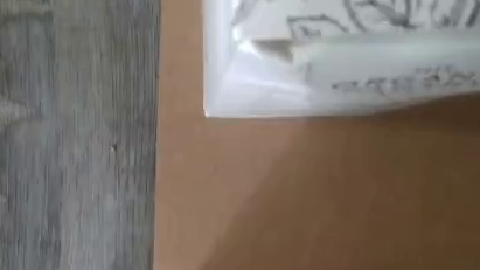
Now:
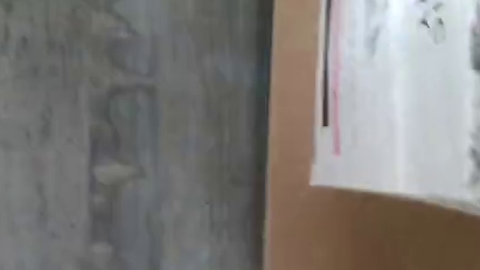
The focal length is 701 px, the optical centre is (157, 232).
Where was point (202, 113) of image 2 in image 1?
[105, 45]
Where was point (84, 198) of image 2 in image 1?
out of view
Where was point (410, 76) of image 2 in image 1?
out of view
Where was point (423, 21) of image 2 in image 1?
out of view
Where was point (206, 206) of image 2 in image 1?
[110, 151]
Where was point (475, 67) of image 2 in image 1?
out of view
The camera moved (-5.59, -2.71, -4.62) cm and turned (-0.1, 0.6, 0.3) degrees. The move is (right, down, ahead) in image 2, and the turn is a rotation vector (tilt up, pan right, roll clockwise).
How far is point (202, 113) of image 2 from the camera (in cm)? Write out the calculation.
In image 1: (105, 45)
Lens distortion: small
Corrected for the turn = (105, 45) rotated by (0.1, -0.6, -0.3) degrees = (97, 44)
Disparity in x = 97 - 202 = -105 px
Pixels from centre = 97 - 157 = -60 px
Depth = (focal length × move right - pixels from centre × move ahead) / disparity = (701 × (-5.59) - (-60) × (-4.62)) / (-105) = (-3918.59 - 277.2) / (-105) = -4195.79 / (-105) = 40.0 cm
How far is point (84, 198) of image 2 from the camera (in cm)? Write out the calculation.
In image 1: out of view, so can't triangulate
Estimated depth ≈ 40.4 cm
